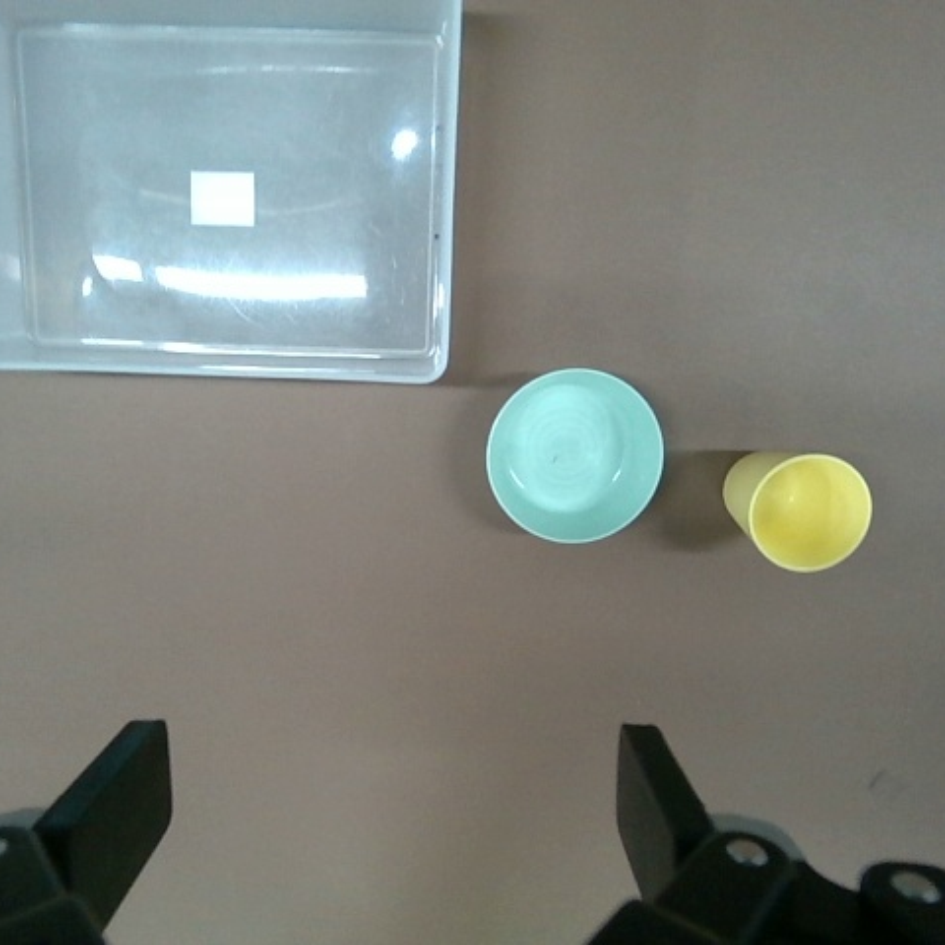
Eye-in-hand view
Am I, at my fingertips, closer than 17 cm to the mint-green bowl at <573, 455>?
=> no
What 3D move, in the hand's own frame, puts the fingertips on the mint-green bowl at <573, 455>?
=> 10.7 cm right; 4.6 cm up; 40.2 cm forward
